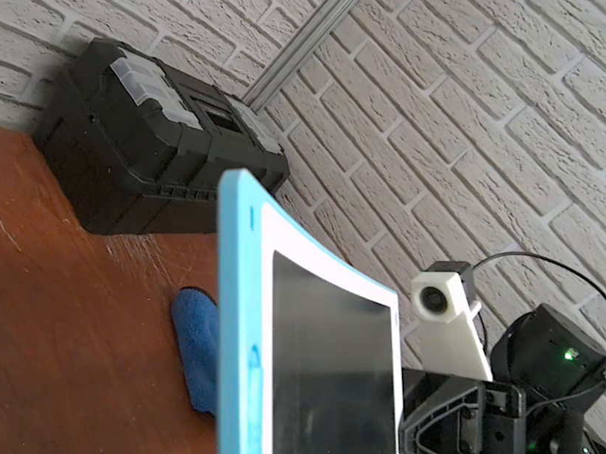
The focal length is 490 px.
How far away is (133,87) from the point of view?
1.874ft

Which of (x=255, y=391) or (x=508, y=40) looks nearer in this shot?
(x=255, y=391)

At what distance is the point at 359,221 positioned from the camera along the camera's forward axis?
862 mm

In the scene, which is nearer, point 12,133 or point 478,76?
point 12,133

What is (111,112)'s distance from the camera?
1.906 ft

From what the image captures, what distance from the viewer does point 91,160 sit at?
0.59 metres

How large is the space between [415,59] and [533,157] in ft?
0.76

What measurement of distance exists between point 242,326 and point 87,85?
1.964ft

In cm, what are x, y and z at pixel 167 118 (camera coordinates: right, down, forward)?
(-16.3, -12.0, 57.1)

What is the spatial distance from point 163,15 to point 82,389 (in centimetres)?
49.2

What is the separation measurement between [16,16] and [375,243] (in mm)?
605

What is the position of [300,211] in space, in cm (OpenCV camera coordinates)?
(-1.0, -2.5, 90.4)

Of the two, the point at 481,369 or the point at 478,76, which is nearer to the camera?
the point at 481,369

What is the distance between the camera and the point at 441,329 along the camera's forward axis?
0.40 m

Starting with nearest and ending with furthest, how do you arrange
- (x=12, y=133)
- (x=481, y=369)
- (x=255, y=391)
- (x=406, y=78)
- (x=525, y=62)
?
(x=255, y=391)
(x=481, y=369)
(x=12, y=133)
(x=525, y=62)
(x=406, y=78)

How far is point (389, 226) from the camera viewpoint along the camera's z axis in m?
0.84

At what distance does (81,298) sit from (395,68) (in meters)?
0.60

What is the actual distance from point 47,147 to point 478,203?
628mm

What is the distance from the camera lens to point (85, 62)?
0.59m

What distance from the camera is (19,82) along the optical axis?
2.027ft

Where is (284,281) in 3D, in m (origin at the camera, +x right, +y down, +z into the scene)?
(-0.005, 0.012, 0.119)

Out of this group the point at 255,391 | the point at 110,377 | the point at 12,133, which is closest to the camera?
the point at 255,391

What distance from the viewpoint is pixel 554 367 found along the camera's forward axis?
42.9cm
